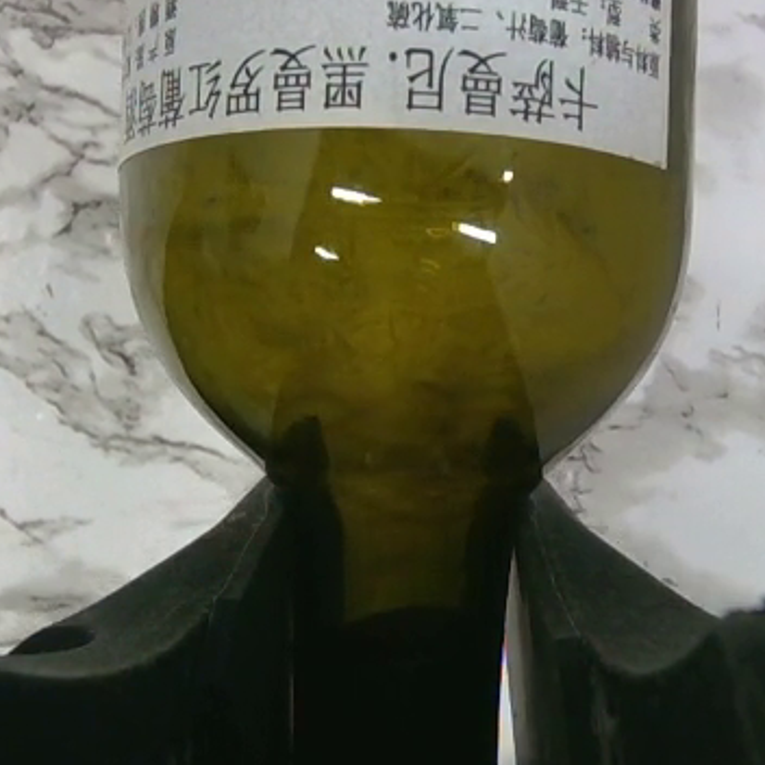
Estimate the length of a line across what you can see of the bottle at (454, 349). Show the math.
Actual span ≈ 6.0 cm
Endpoints: (155, 342), (650, 355)
Apparent span = √((650 − 155)² + (355 − 342)²) = 495 px
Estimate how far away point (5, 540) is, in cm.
25.4
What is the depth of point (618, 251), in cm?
9.1
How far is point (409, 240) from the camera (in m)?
0.084
